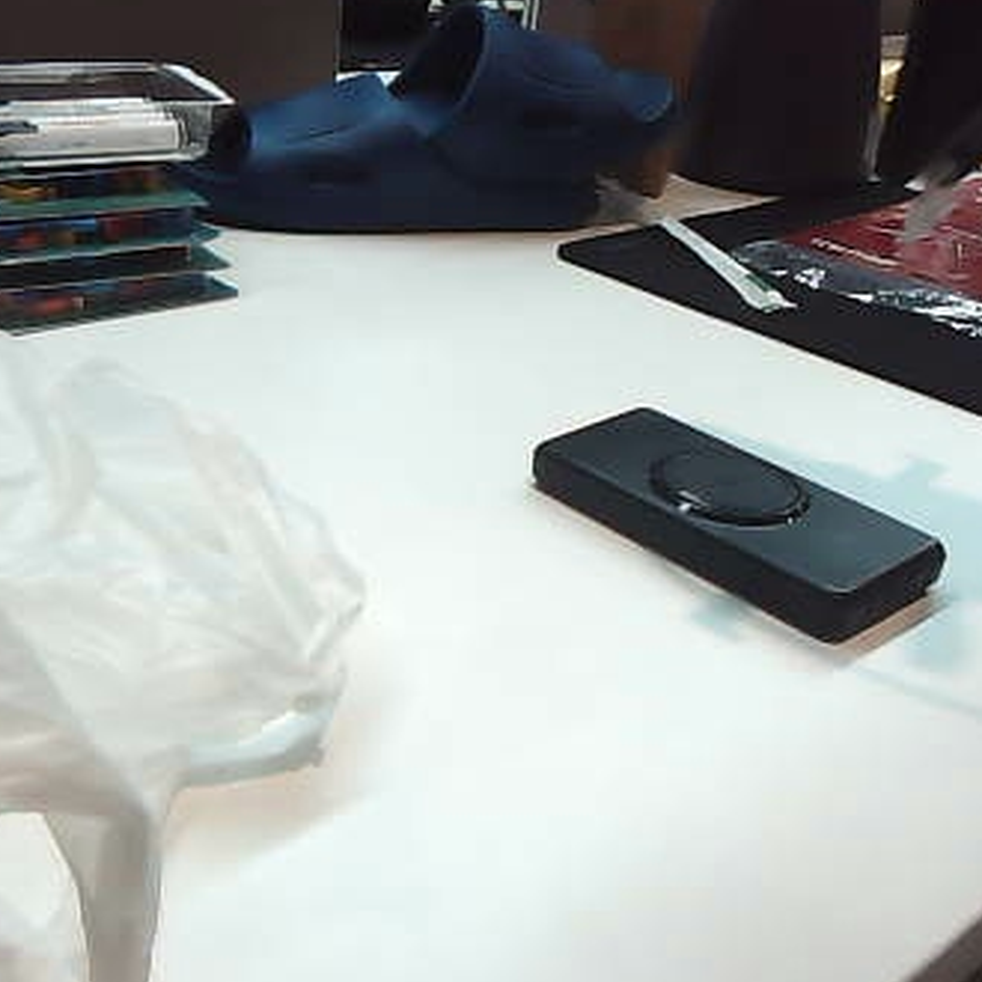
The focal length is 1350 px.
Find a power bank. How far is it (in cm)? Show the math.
Pixel: (781, 543)
Endpoints: (554, 437), (907, 602)
Span in pixels = √((907 − 554)² + (602 − 437)²) = 390 px
True span ≈ 14.2 cm
Depth = focal length × true span / span in pixels = 1350 × 14.2 / 390 = 49.2 cm
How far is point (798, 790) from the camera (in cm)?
37.3
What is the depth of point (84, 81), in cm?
72.7
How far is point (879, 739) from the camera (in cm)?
39.6
